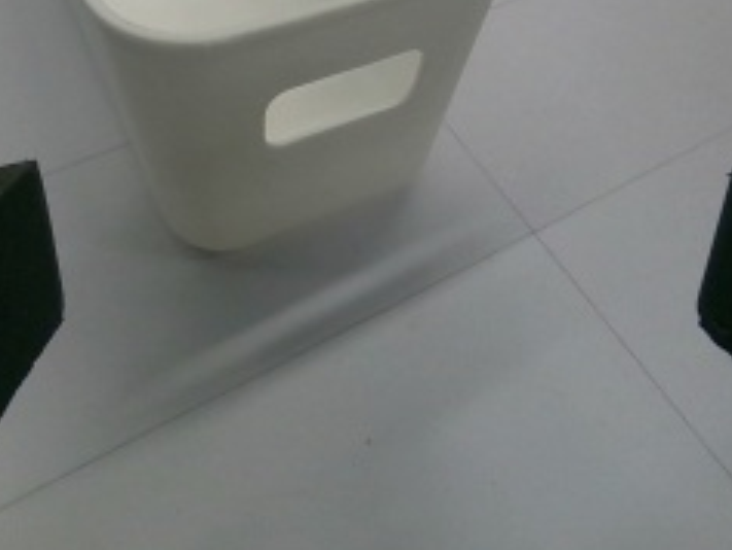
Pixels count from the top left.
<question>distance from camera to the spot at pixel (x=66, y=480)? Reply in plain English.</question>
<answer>The depth of the spot at pixel (x=66, y=480) is 0.170 m.</answer>
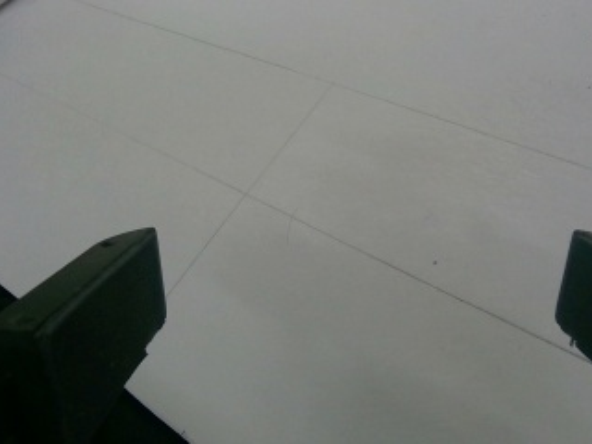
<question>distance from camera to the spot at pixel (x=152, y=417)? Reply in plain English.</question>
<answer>The depth of the spot at pixel (x=152, y=417) is 0.179 m.</answer>
